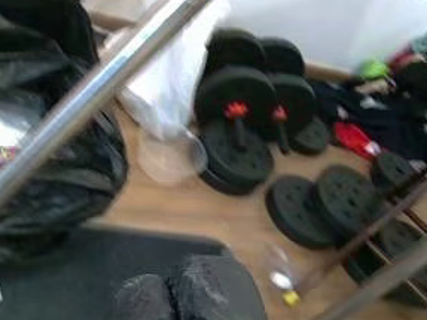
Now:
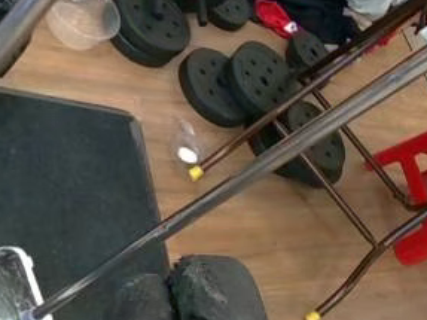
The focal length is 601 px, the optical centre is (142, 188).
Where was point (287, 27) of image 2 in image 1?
[369, 148]
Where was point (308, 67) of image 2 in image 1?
[395, 186]
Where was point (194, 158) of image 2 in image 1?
[288, 283]
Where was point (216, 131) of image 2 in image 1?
[308, 255]
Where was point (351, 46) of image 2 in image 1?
out of view
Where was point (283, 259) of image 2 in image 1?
out of view
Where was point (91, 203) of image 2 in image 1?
out of view
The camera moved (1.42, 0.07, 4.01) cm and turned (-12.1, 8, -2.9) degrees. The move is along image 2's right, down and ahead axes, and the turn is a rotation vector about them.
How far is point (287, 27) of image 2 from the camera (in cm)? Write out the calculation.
Same point in image 1: (369, 148)
Lens distortion: small
Without the rotation = (369, 148) rotated by (12.1, -8, 2.9) degrees = (288, 31)
Parallax in y = 31 - 27 = 4 px, too small to triangulate
Depth by eye ~ 161.4 cm
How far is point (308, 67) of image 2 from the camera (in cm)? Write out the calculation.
Same point in image 1: (395, 186)
Lens distortion: small
Without the rotation = (395, 186) rotated by (12.1, -8, 2.9) degrees = (308, 71)
Parallax in y = 71 - 67 = 4 px, too small to triangulate
Depth by eye ~ 154.5 cm
